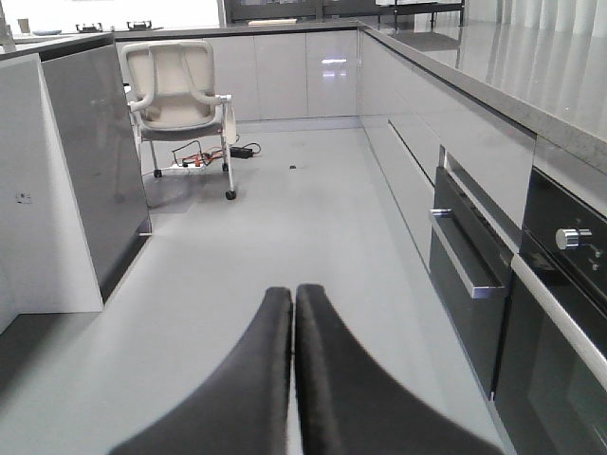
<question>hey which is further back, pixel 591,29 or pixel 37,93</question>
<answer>Pixel 591,29.</answer>
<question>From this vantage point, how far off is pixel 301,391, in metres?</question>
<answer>About 0.10 m.</answer>
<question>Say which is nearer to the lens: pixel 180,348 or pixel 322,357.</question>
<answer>Pixel 322,357.</answer>
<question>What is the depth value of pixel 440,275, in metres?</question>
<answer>About 1.55 m.</answer>
